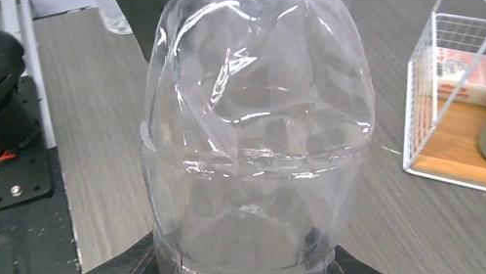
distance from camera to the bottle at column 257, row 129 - 0.078 meters
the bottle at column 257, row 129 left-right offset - right by 0.005 meters
